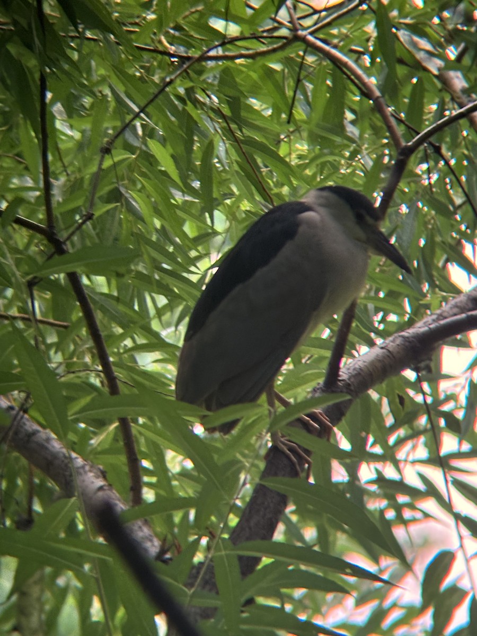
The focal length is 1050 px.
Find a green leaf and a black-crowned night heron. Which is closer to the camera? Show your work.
Green leaf: pixel (305, 558), depth ≈ 101.7 cm
Black-crowned night heron: pixel (276, 294), depth ≈ 143.4 cm
Depths: 101.7 < 143.4
Closer to the camera: green leaf
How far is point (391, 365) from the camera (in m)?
1.370
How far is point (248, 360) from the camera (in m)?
1.418
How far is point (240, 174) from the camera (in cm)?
144.2
